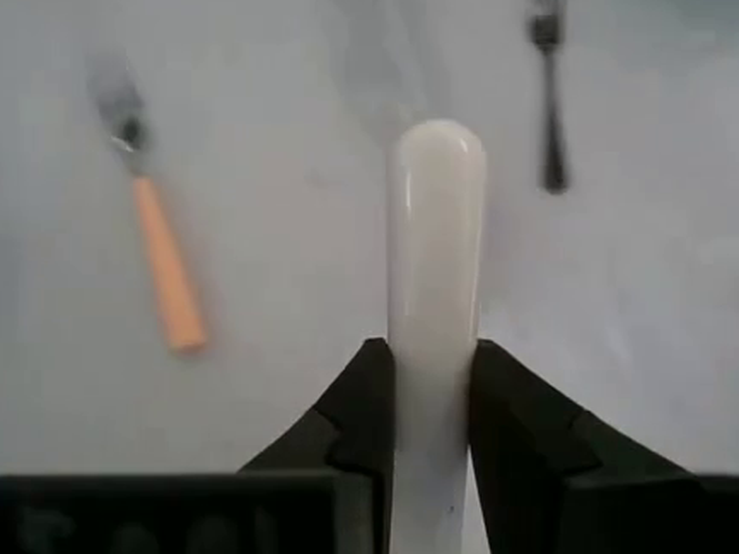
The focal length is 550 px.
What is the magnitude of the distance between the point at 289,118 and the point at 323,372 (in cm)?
17.2

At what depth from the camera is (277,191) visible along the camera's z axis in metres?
0.344

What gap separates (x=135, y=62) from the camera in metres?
0.373

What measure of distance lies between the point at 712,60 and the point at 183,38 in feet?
1.273

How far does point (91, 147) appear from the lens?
347 mm

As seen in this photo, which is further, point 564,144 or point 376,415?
point 564,144

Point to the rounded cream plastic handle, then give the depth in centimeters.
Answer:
(436, 302), 8.3 centimeters

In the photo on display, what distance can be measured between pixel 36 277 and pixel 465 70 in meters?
0.302

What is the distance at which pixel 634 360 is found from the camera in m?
0.302

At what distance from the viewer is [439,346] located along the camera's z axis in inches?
3.27

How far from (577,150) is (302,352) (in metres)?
0.227

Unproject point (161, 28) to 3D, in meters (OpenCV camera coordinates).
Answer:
(-0.145, -0.174, 0.384)

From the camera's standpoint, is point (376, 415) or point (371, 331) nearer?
point (376, 415)

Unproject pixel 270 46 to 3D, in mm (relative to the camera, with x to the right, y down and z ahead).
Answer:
(-69, -161, 384)

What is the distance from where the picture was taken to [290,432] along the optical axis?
0.069m

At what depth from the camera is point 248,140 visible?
35.6 centimetres

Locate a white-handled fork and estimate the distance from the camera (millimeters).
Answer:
[436,253], 82 millimeters

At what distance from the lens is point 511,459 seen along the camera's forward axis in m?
0.080
